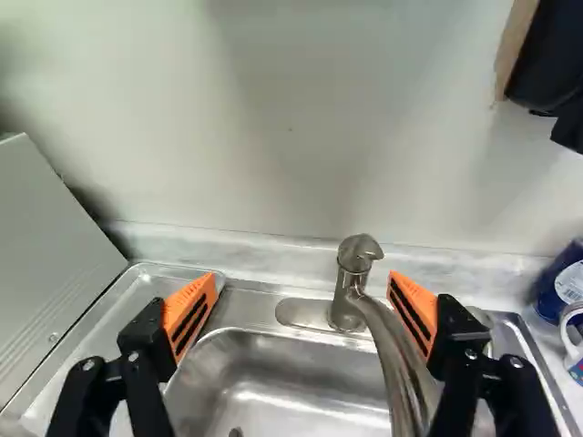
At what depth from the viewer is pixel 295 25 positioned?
0.230 meters

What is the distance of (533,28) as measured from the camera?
0.191 meters

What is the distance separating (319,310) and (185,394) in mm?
255

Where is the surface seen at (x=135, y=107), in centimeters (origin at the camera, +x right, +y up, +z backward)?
(-24.4, 17.7, -31.6)

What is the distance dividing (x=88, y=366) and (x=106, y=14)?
1.243 feet

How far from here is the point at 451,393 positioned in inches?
3.43

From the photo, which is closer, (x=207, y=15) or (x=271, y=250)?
(x=207, y=15)

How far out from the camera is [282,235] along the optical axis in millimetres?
436

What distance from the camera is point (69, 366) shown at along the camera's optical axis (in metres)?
0.354

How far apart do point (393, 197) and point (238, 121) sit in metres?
0.259

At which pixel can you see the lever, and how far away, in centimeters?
[359,250], 27.1 centimeters

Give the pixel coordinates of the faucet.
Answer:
[347, 305]

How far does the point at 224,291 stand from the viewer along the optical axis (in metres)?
0.455

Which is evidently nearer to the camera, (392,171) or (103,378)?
(103,378)

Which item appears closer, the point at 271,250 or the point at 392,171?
the point at 392,171

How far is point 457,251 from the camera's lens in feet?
1.257

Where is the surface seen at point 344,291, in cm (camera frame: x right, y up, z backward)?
(6.4, -9.2, -31.2)

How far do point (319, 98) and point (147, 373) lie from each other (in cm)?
30.2

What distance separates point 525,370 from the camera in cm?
9.3
